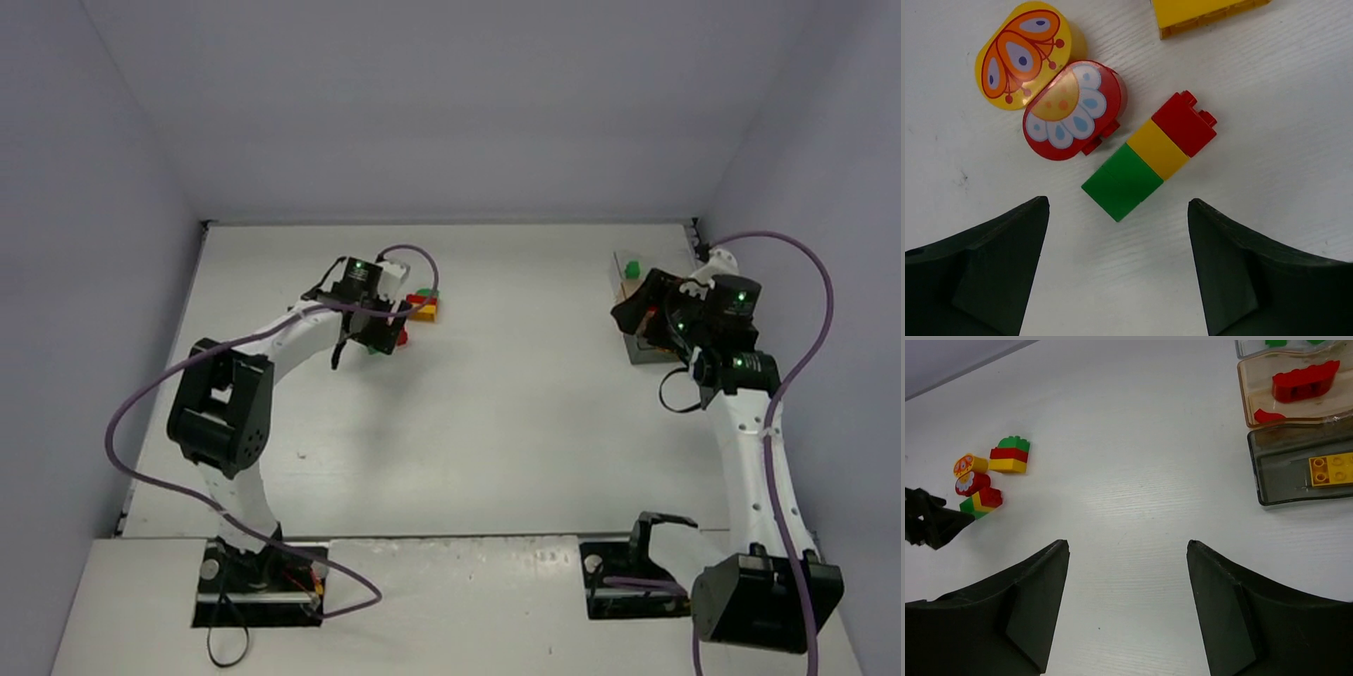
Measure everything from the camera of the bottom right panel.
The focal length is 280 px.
<question>Is the yellow plate at x=1332, y=469 less than 50 centimetres away from the gripper tips or not? Yes or no?</question>
<answer>Yes.</answer>
